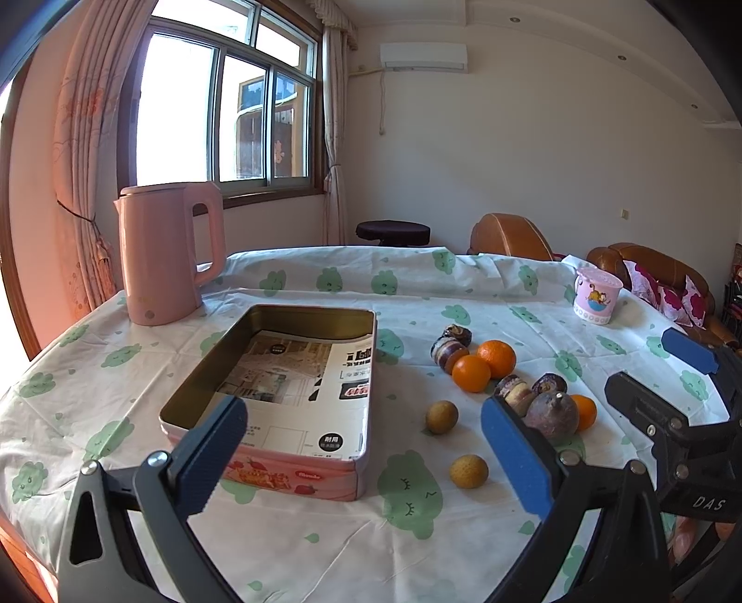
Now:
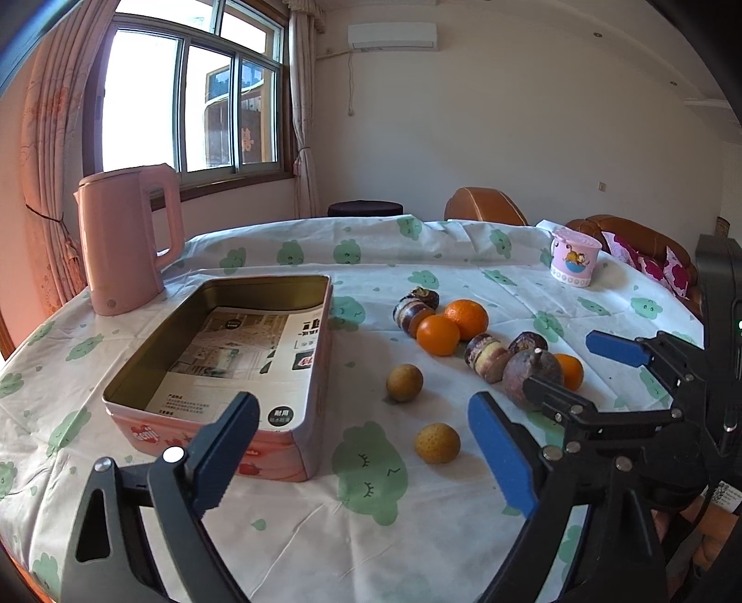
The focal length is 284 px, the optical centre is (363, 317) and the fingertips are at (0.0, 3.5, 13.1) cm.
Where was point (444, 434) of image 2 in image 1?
[476, 464]
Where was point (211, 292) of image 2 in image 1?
[256, 316]
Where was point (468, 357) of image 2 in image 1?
[497, 395]
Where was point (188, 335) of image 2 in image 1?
[234, 357]
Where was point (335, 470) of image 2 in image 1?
[380, 492]
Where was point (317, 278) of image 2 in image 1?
[363, 312]
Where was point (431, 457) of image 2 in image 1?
[464, 483]
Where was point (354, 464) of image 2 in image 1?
[397, 487]
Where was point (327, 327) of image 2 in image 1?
[374, 362]
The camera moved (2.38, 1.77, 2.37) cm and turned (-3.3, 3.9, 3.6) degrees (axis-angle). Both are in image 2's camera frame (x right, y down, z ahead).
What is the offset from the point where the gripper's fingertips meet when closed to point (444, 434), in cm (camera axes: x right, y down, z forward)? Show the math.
Match in image 1: (476, 464)
Lens distortion: too large to triangulate
Depth ≈ 14.9 cm
Right of the camera ≈ 4.7 cm
Down from the camera ≈ 6.7 cm
From the fingertips = (right, down, depth) - fingertips = (4.7, 6.7, 14.9) - (0.0, 3.5, 13.1) = (4.7, 3.2, 1.8) cm
Is that point where the fingertips would close? no
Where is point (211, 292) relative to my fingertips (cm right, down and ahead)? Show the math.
Match in image 1: (256, 316)
Lens distortion: too large to triangulate
Depth ≈ 29.4 cm
Right of the camera ≈ -17.5 cm
Down from the camera ≈ -2.8 cm
From the fingertips = (right, down, depth) - fingertips = (-17.5, -2.8, 29.4) - (0.0, 3.5, 13.1) = (-17.5, -6.3, 16.3) cm
Is that point where the fingertips would close? no
